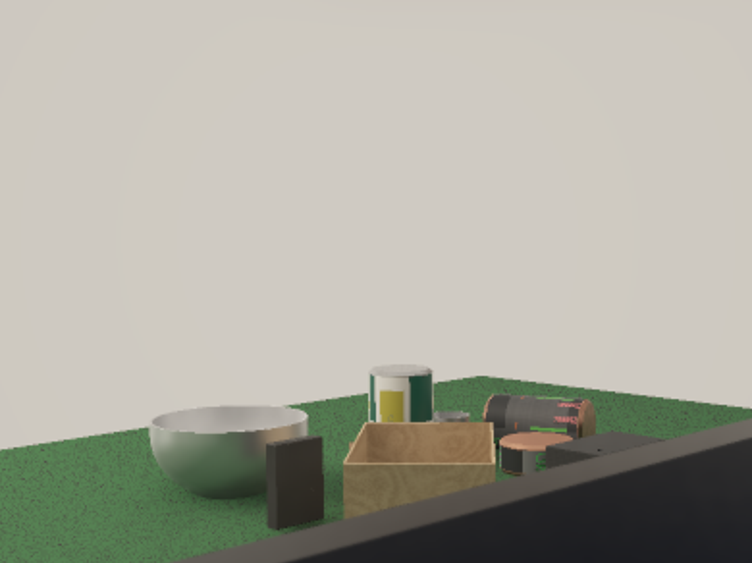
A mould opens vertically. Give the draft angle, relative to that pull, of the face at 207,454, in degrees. around 9°
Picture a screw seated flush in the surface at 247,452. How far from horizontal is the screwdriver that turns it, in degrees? around 9°
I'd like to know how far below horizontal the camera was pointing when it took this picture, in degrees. around 3°
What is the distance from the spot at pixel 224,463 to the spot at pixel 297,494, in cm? around 9.9 centimeters
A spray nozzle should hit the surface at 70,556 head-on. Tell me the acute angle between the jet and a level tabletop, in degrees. around 90°
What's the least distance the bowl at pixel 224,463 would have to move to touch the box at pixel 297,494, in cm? around 6.2 centimeters
